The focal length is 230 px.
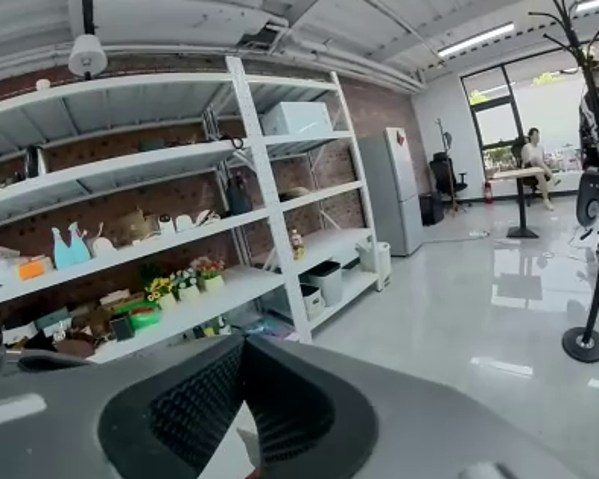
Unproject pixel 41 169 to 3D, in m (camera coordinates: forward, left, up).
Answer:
(0.598, 1.114, 0.314)

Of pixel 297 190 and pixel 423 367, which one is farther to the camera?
pixel 297 190

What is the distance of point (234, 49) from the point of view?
1.58m

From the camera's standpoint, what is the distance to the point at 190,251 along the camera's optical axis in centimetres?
150.5

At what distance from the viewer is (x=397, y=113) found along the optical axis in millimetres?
3865

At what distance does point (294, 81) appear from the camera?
1366mm

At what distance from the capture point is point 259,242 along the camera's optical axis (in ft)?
6.28

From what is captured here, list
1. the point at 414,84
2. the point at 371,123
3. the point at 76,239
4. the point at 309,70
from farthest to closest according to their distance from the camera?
the point at 414,84 → the point at 371,123 → the point at 309,70 → the point at 76,239

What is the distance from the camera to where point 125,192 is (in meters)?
1.21

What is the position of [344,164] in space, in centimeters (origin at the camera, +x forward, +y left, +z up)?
(267.2, -54.3, 87.0)

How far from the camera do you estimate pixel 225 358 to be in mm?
87

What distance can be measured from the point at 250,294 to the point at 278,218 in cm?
44.2

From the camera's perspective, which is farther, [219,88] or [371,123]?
[371,123]

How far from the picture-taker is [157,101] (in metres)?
1.03

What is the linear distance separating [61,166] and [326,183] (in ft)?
7.65

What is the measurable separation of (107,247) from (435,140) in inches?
217.92

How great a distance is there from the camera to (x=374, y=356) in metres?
1.28

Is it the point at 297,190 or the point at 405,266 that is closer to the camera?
the point at 297,190

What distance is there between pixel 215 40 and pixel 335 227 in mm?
2040

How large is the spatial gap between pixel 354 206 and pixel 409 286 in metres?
1.19

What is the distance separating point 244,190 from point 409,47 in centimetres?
332.3

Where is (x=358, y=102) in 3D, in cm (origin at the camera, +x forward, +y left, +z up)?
(304.2, -89.8, 193.5)

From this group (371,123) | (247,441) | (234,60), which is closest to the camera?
(247,441)
